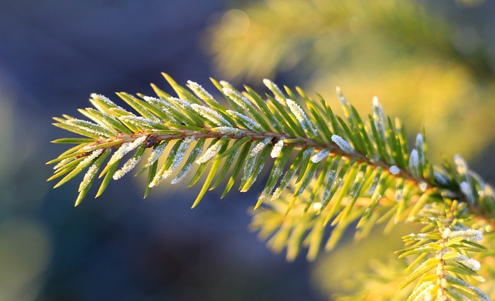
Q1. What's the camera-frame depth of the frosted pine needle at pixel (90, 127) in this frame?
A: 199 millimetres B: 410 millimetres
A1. A: 199 millimetres

